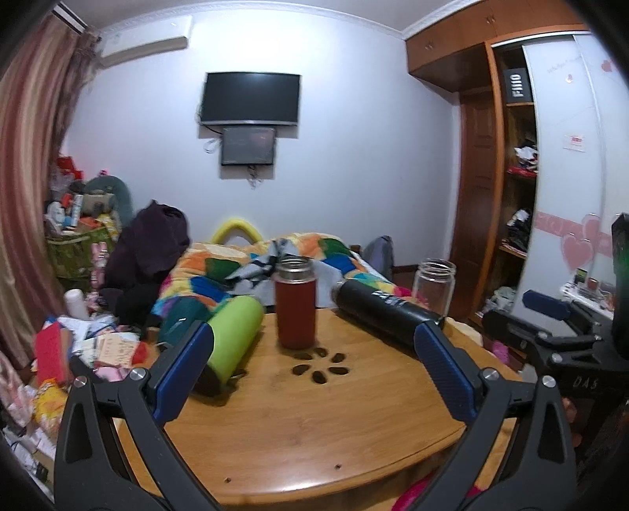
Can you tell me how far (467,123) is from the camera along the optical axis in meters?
1.92

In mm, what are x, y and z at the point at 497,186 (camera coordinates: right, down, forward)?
(1169, -434, 1173)

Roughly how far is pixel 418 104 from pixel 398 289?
7.057ft

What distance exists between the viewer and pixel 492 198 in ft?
5.93

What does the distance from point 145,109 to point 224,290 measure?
1.71 m

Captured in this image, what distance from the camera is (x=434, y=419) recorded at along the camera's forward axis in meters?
0.20

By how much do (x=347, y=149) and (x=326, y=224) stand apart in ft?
2.18

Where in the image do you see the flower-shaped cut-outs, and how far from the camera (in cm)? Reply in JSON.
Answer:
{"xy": [320, 364], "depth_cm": 30.6}

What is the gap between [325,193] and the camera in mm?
1947

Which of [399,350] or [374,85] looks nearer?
[399,350]

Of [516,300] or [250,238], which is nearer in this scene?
[516,300]

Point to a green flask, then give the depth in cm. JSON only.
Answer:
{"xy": [234, 338], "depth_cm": 27.8}

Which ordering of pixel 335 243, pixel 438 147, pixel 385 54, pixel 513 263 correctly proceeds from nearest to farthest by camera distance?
1. pixel 335 243
2. pixel 513 263
3. pixel 385 54
4. pixel 438 147

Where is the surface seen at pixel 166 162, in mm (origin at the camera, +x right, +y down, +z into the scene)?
(-1130, -700, 1501)

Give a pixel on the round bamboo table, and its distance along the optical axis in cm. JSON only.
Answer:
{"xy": [315, 425], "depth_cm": 20.5}

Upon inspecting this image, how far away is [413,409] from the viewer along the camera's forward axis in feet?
0.71

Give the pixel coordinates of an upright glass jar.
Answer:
[433,287]

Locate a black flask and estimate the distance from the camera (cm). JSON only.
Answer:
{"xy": [387, 315], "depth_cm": 34.9}

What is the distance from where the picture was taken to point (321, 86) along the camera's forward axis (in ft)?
5.39

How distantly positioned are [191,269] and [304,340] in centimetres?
63.9

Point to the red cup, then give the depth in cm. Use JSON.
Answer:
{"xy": [296, 311], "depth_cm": 32.1}

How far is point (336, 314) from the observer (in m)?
0.44

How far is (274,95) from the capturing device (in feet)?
5.01
